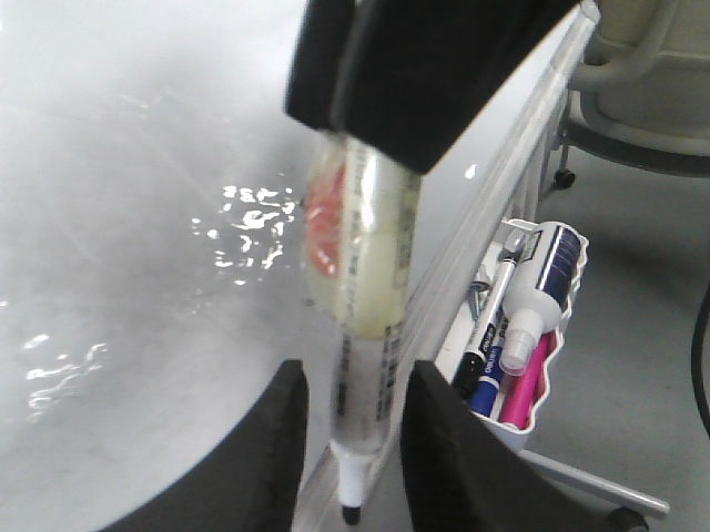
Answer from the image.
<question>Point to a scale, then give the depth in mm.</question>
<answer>not found</answer>
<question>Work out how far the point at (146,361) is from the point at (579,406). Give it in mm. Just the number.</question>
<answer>1252</answer>
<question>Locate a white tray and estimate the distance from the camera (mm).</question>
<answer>(517,436), 360 mm</answer>
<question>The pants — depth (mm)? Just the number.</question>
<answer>not in the image</answer>
